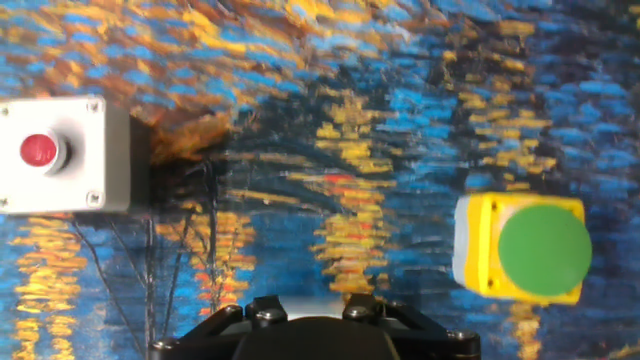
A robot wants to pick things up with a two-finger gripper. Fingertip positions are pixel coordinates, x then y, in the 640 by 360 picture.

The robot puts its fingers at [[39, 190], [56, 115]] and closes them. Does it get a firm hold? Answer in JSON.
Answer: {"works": true}

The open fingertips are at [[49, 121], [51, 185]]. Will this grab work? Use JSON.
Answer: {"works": true}

